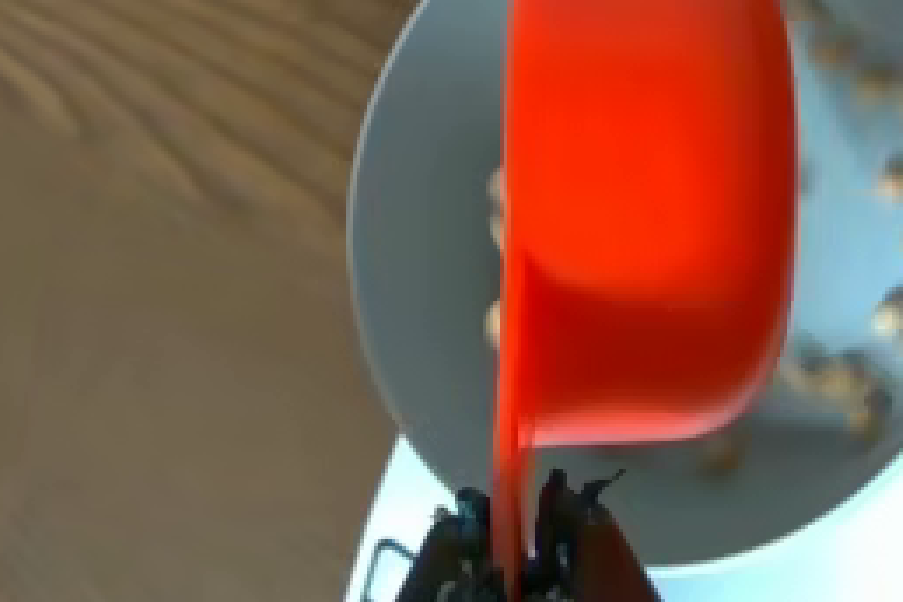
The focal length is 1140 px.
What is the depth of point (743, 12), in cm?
11.1
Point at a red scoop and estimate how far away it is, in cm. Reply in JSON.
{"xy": [652, 85], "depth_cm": 10.5}
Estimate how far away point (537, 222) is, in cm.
10.2
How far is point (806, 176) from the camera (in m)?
0.212
